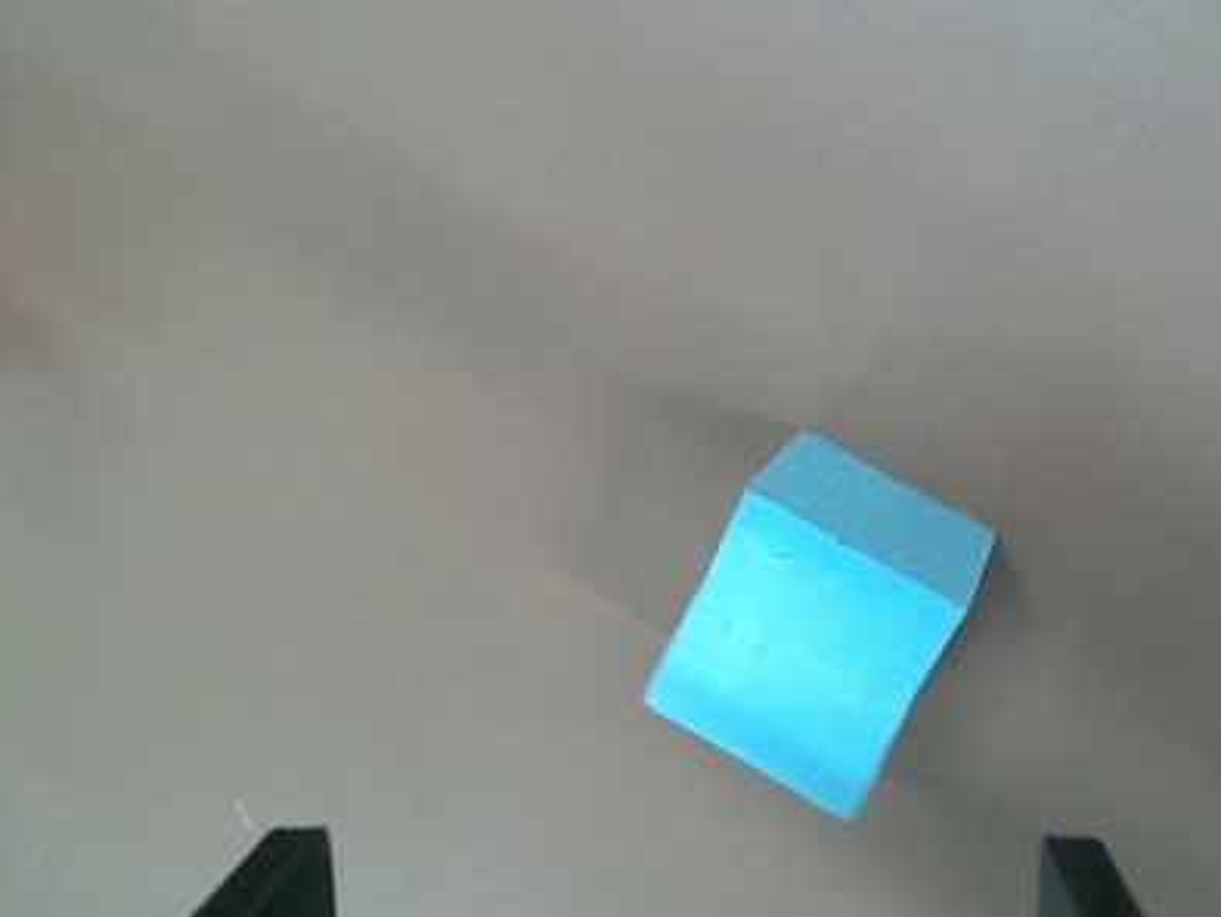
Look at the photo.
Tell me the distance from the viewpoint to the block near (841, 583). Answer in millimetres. Its depth is about 273 millimetres.
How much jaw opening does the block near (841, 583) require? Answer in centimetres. Somewhere near 5.5 centimetres.
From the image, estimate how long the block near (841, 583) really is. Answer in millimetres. Probably 81 millimetres.
